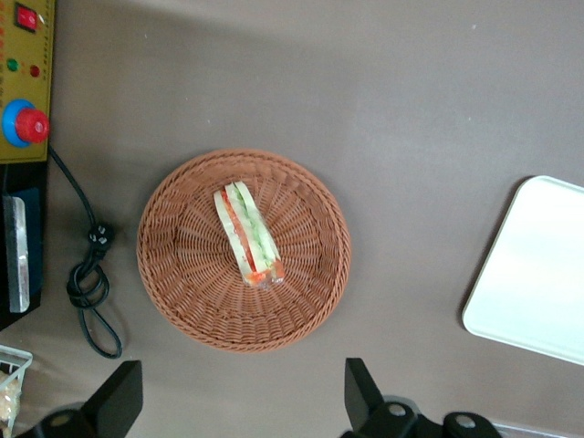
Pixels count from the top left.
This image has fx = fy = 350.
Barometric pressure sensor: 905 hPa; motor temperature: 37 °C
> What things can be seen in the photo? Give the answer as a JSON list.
["round wicker basket", "sandwich", "white tray or board", "black cable", "yellow panel with a red button", "white basket", "black gripper jaws", "grey surface"]
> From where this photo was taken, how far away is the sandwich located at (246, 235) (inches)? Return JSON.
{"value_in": 17.3}
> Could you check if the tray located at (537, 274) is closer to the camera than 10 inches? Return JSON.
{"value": false}
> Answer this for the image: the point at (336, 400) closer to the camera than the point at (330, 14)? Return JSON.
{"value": false}
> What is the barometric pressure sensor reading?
The barometric pressure sensor reads 905 hPa.
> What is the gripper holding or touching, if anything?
The gripper doesn't appear to be holding or touching anything.
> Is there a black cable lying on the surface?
Yes, a black cable is lying on the surface.
